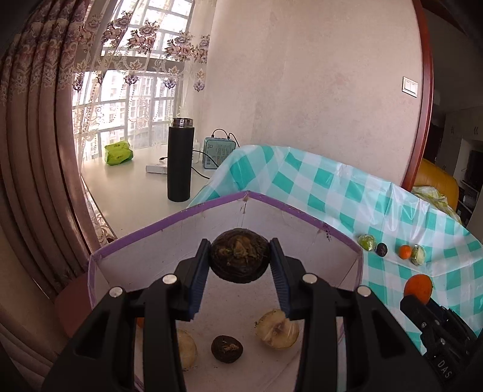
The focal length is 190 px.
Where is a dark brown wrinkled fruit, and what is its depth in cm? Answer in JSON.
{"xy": [240, 259], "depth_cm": 10.5}
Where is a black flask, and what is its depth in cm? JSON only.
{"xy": [180, 160], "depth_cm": 43.7}
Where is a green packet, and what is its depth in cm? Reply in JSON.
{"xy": [118, 154], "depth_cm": 66.3}
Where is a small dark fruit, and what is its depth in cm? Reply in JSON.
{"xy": [227, 349], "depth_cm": 17.6}
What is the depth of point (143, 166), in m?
0.680
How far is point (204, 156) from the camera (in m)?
0.717
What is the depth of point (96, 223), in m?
0.731
